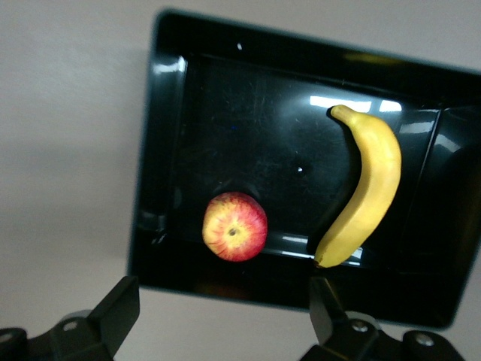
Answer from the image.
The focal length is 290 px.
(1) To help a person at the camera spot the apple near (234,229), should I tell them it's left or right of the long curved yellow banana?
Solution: Left.
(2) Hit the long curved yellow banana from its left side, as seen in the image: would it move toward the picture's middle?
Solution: No.
